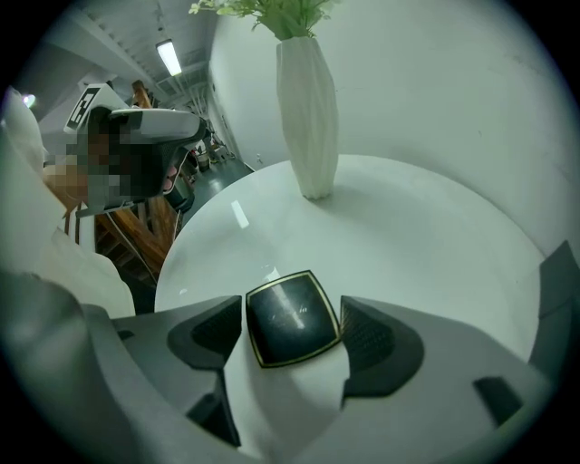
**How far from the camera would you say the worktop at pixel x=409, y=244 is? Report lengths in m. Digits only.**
0.128

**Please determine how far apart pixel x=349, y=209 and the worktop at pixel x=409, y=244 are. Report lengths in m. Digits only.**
0.089

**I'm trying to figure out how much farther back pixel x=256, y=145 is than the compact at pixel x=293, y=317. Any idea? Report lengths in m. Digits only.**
1.311

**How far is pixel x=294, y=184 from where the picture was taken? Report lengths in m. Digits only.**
0.256

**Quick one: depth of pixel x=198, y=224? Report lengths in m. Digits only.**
0.230

